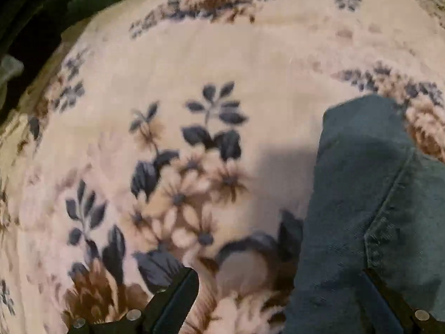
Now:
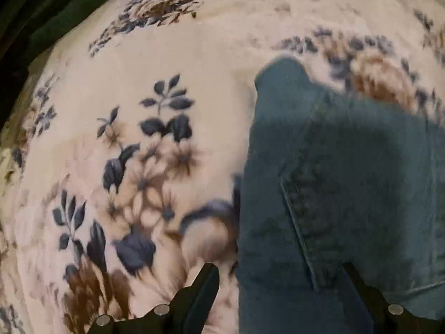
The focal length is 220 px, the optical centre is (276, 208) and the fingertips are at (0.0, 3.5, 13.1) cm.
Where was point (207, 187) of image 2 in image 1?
[252, 218]
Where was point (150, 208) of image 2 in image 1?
[185, 228]
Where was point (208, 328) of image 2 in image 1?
out of view
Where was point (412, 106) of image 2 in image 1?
out of view
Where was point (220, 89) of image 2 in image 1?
[276, 111]
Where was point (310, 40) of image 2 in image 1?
[371, 77]
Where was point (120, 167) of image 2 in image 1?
[153, 174]
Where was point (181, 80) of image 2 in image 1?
[235, 90]
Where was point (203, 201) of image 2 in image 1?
[246, 232]
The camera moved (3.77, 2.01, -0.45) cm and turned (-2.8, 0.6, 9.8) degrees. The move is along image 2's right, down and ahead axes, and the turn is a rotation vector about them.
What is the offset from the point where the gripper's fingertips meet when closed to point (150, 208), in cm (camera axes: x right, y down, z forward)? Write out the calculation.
Same point in image 1: (185, 228)
Lens distortion: too large to triangulate
Depth ≈ 16.7 cm
Right of the camera ≈ -10.9 cm
Down from the camera ≈ 0.0 cm
Offset = (right, down, depth) - fingertips = (-10.9, 0.0, 16.7) - (0.0, 3.5, 13.1) = (-10.9, -3.5, 3.6) cm
Between the fingers? no
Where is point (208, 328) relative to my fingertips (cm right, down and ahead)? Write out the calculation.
Same point in image 1: out of view, so can't triangulate
Depth ≈ 15.9 cm
Right of the camera ≈ -5.8 cm
Down from the camera ≈ 10.1 cm
Offset = (right, down, depth) - fingertips = (-5.8, 10.1, 15.9) - (0.0, 3.5, 13.1) = (-5.8, 6.6, 2.8) cm
Between the fingers? no
